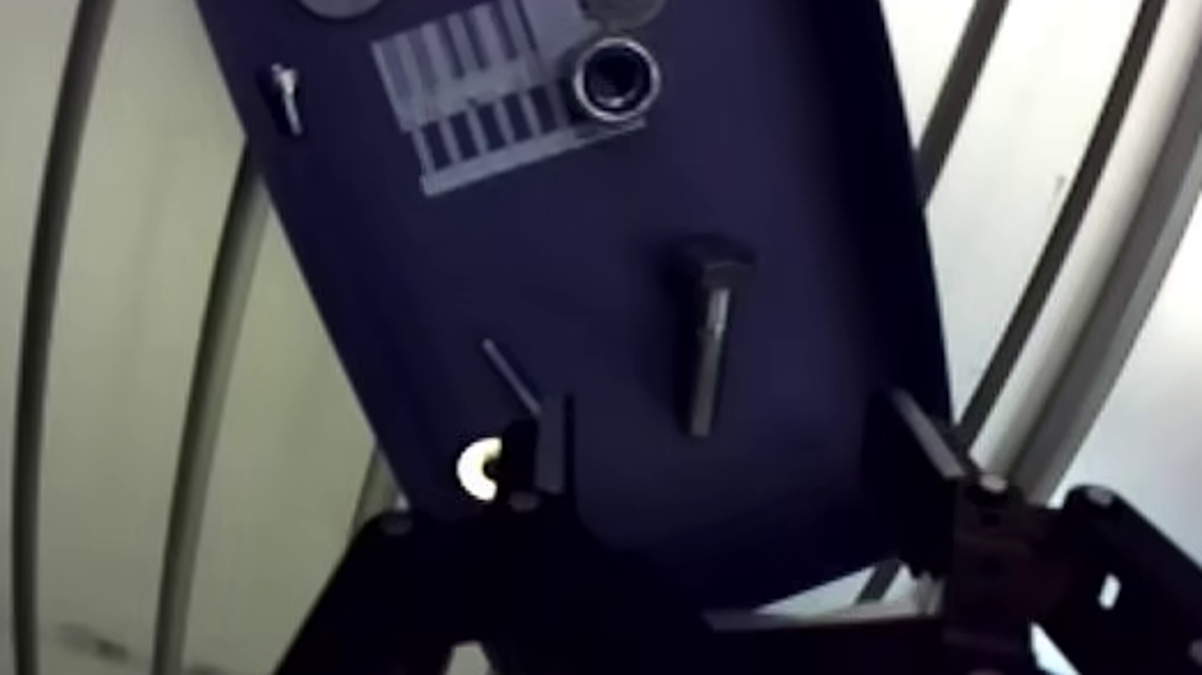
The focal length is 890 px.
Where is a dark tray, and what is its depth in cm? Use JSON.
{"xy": [514, 259], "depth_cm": 19.7}
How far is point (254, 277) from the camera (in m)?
0.201
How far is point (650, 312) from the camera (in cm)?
20.5
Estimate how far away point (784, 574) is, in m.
0.218
